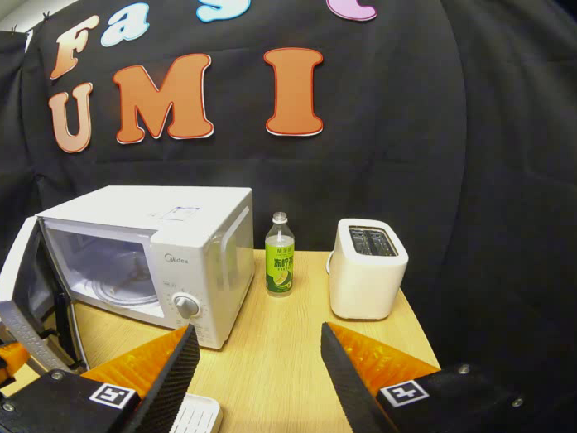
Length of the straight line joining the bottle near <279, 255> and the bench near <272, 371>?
266 mm

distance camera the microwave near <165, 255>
331 mm

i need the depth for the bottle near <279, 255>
544 mm

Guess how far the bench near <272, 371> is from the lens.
358 mm

